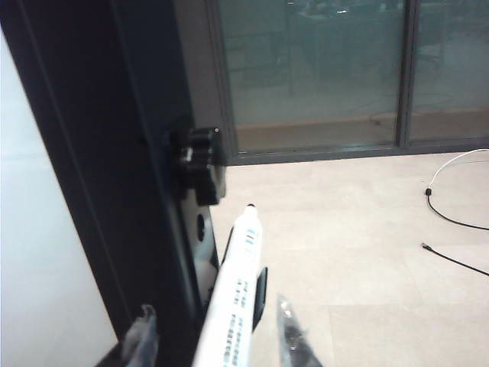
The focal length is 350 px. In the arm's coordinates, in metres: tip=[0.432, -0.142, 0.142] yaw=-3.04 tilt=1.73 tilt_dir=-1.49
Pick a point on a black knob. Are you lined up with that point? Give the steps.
Black knob: pixel (195, 149)
Where the gripper would land if it went straight down: (218, 331)
Gap right in the picture ≈ 0.000 m
Gap up in the picture ≈ 0.009 m
Picture right, in the arm's axes = (cos(yaw), sin(yaw)) = (cos(-3.04), sin(-3.04)) = (-0.995, -0.101)
Picture up, in the arm's axes = (-sin(yaw), cos(yaw)) = (0.101, -0.995)
Move = gap right * picture right + gap up * picture up = 0.000 * (-0.995, -0.101) + 0.009 * (0.101, -0.995) = (0.001, -0.009) m
Goal = tip + move = (0.432, -0.142) + (0.001, -0.009) = (0.433, -0.151) m
Distance to move = sqrt(0.001^2 + (-0.009)^2) = 0.009 m
Lined up (within 0.02 m)? 0.009 < 0.02, so yes
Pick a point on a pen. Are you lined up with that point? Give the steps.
Pen: pixel (233, 298)
Where the gripper would land if it went straight down: (218, 331)
Gap right in the picture ≈ 0.004 m
Gap up in the picture ≈ 0.015 m
Picture right, in the arm's axes = (cos(yaw), sin(yaw)) = (cos(-3.04), sin(-3.04)) = (-0.995, -0.101)
Picture up, in the arm's axes = (-sin(yaw), cos(yaw)) = (0.101, -0.995)
Move = gap right * picture right + gap up * picture up = 0.004 * (-0.995, -0.101) + 0.015 * (0.101, -0.995) = (-0.002, -0.015) m
Goal = tip + move = (0.432, -0.142) + (-0.002, -0.015) = (0.430, -0.157) m
Distance to move = sqrt((-0.002)^2 + (-0.015)^2) = 0.015 m
Lined up (within 0.02 m)? 0.015 < 0.02, so yes
